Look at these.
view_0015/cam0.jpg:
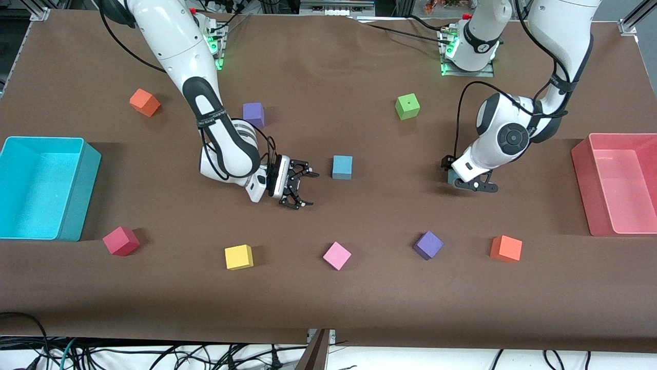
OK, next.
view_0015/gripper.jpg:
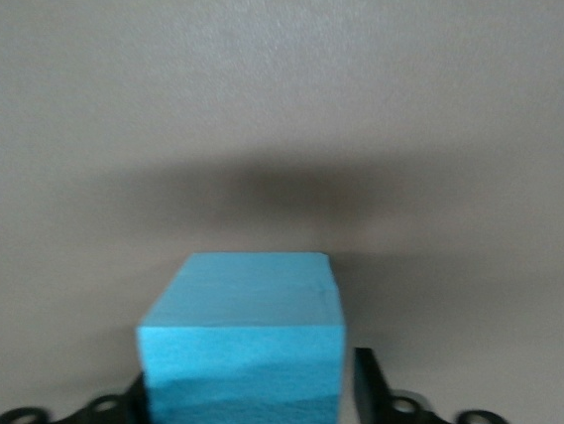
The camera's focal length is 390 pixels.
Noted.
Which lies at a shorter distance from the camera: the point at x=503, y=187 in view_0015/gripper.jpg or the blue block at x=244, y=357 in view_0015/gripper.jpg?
The blue block at x=244, y=357 in view_0015/gripper.jpg.
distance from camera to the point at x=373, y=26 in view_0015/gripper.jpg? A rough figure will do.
Approx. 15 cm.
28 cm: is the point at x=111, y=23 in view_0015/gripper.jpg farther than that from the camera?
No.
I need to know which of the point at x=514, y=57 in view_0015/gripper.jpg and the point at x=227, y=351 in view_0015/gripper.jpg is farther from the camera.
The point at x=514, y=57 in view_0015/gripper.jpg.
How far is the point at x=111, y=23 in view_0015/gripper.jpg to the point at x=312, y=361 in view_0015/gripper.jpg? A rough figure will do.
Approx. 14 cm.
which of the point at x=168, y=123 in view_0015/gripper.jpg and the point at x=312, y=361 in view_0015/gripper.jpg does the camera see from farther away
The point at x=168, y=123 in view_0015/gripper.jpg.
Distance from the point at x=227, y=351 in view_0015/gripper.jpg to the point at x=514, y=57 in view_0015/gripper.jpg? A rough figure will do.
Approx. 15 cm.
